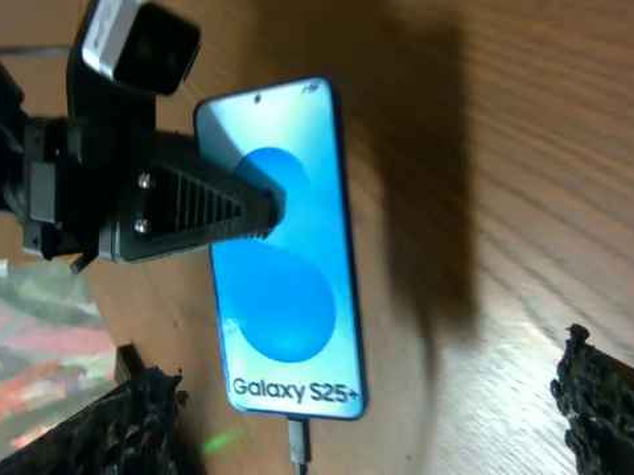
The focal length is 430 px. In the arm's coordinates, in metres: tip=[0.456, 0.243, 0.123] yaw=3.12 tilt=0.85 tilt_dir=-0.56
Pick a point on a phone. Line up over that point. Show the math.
Phone: pixel (268, 127)
Spot straight below the gripper: (557, 308)
Gap right in the image ≈ -0.093 m
Gap up in the image ≈ 0.079 m
Image right, in the arm's axes = (cos(yaw), sin(yaw)) = (cos(3.12), sin(3.12)) = (-1.000, 0.022)
Image up, in the arm's axes = (-sin(yaw), cos(yaw)) = (-0.022, -1.000)
Move = gap right × image right + gap up × image up = -0.093 × (-1.000, 0.022) + 0.079 × (-0.022, -1.000) = (0.091, -0.081) m
New position = tip + move = (0.456, 0.243) + (0.091, -0.081) = (0.547, 0.162) m
Length of the move = √(0.091² + (-0.081)²) = 0.122 m
Lined up before moving (within 0.02 m)? 0.122 ≥ 0.02, so no
